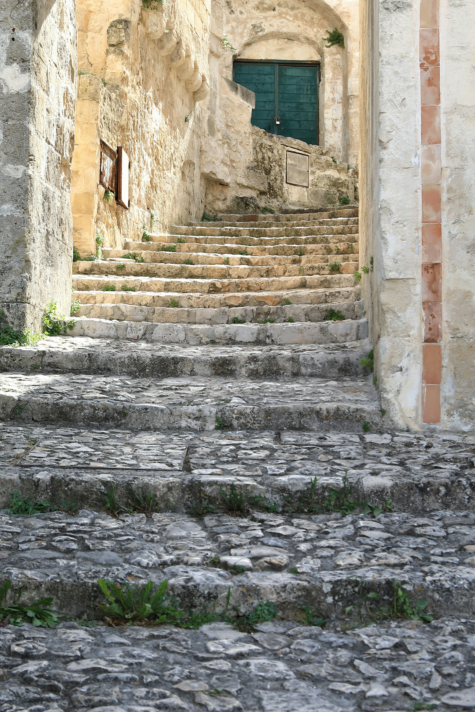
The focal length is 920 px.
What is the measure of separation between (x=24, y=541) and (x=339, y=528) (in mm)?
1041

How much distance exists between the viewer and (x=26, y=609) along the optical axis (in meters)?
2.51

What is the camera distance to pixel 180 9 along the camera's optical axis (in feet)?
39.5

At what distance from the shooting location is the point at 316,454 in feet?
12.9

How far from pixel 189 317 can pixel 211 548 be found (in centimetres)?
406

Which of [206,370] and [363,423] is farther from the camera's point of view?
[206,370]

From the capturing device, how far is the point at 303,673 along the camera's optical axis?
7.20 ft

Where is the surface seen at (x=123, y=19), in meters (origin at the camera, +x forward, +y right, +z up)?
(9.70, -1.22, 3.61)

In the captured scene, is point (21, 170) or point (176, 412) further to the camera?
point (21, 170)

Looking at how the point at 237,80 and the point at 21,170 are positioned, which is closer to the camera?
the point at 21,170

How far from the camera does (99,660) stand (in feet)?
7.29

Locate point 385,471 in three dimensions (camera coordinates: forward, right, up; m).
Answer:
(3.61, 0.57, -0.44)

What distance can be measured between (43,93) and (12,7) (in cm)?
60

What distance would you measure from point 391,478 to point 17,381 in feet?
8.03

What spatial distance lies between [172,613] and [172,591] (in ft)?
0.22

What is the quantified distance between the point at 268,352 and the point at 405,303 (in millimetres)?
1381

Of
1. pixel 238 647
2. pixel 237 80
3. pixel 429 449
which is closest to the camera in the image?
pixel 238 647

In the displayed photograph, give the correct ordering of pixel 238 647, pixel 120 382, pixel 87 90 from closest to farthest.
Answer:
pixel 238 647 < pixel 120 382 < pixel 87 90

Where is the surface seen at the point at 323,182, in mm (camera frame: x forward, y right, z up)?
(15289, 1431, 2890)

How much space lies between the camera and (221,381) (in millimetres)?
5387

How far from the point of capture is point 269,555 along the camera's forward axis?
284 cm

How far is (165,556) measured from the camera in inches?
111

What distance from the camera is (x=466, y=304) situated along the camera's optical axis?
4450 millimetres
